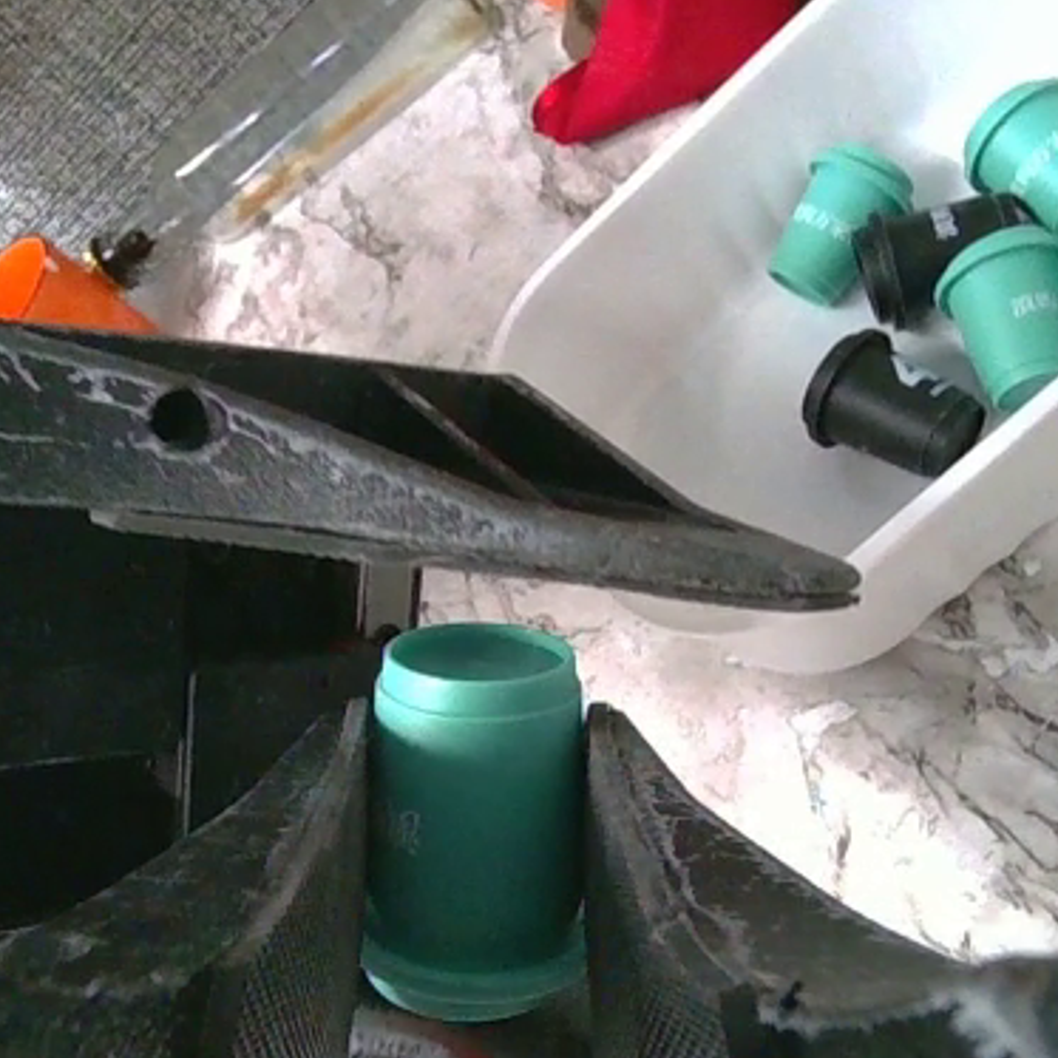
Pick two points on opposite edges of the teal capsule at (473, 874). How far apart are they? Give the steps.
Real span ~ 4.8 cm
Edges: (471, 1023), (478, 623)
Apparent span = sqrt((478 - 471)**2 + (1023 - 623)**2) = 400 px
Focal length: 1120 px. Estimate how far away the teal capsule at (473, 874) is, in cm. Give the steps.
Distance from the camera = focal length * real span / apparent span = 1120 * 4.8 / 400 = 13.4 cm
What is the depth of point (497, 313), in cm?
46.6
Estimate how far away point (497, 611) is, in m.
0.40
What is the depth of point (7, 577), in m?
0.15
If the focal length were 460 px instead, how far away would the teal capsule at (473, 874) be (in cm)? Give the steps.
Distance from the camera = focal length * real span / apparent span = 460 * 4.8 / 400 = 5.5 cm
